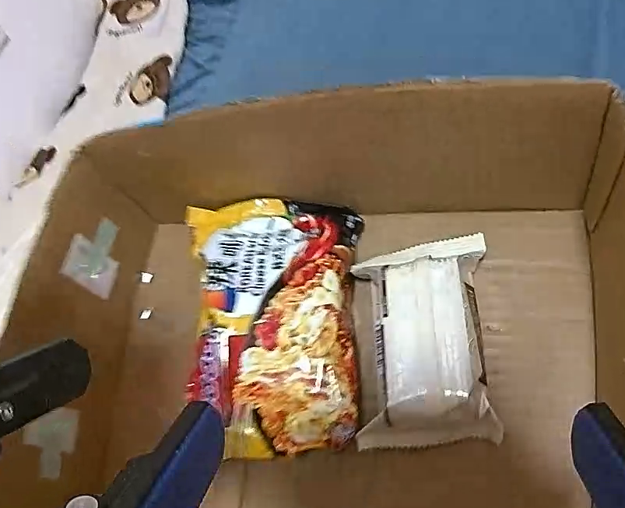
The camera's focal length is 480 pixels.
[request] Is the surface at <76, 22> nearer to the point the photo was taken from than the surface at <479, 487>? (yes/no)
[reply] no
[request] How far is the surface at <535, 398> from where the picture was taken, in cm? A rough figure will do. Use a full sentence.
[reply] Relative to the camera, the surface at <535, 398> sits at a depth of 22 cm.
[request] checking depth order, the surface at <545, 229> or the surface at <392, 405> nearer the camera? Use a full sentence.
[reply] The nearer to the camera, of the surface at <545, 229> and the surface at <392, 405>, is the surface at <392, 405>.
